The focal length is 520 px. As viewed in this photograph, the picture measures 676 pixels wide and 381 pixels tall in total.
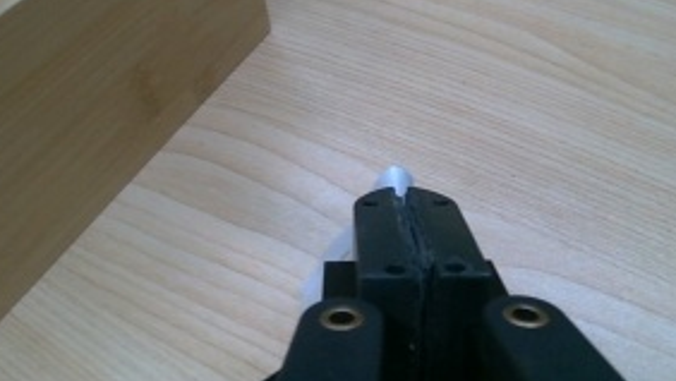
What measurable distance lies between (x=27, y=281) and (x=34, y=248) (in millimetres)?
12

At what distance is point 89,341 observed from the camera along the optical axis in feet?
0.518

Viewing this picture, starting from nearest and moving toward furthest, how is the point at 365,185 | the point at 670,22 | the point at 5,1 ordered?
the point at 5,1 → the point at 365,185 → the point at 670,22

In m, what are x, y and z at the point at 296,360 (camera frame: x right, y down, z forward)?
(-0.005, 0.020, 0.061)

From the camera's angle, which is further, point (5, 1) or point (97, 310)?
point (97, 310)

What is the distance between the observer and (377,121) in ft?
0.652

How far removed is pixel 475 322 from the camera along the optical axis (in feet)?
0.252

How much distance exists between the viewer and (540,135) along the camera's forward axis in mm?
190

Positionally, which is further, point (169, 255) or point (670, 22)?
point (670, 22)

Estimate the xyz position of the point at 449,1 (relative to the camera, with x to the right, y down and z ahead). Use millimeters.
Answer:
(51, -87, 237)

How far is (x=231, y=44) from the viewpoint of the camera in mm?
211

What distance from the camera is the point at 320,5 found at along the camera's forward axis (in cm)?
24.1

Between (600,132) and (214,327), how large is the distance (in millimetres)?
151

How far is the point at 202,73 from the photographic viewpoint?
0.664 feet

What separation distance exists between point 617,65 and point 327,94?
11.8 centimetres

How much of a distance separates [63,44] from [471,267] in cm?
12.8

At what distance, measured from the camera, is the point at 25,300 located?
0.547 ft

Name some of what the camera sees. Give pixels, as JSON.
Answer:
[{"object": "bag", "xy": [394, 176]}]
